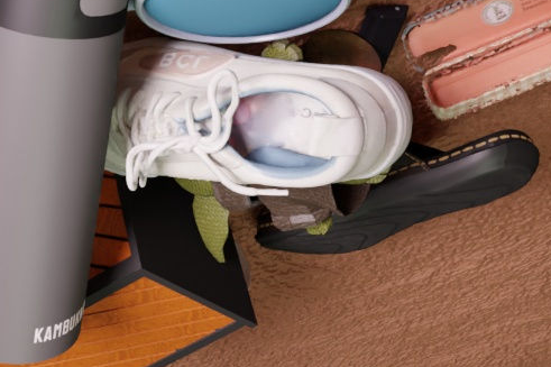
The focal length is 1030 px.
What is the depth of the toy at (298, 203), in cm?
67.8
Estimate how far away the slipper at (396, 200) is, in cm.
82.3
